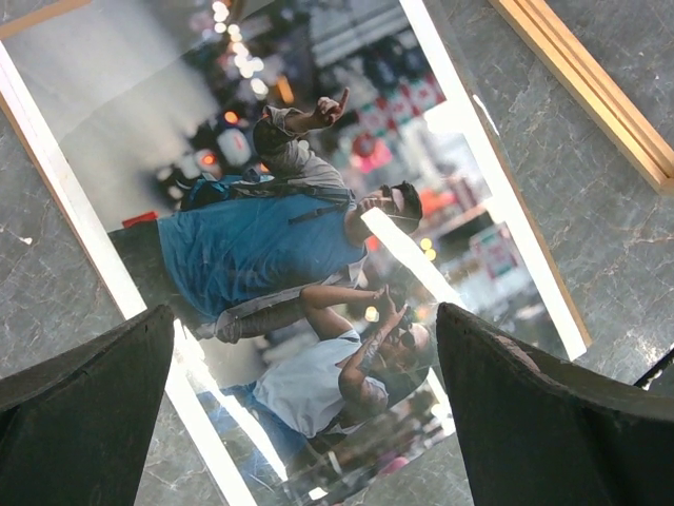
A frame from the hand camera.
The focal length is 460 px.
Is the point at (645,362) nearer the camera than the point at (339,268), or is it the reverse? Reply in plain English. The point at (339,268), I think.
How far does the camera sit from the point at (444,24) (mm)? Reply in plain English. It's roughly 354 millimetres from the lens.
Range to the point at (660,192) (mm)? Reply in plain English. Around 395 millimetres.
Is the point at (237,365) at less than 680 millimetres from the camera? yes
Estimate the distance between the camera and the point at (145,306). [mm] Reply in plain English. Somewhere near 305 millimetres.
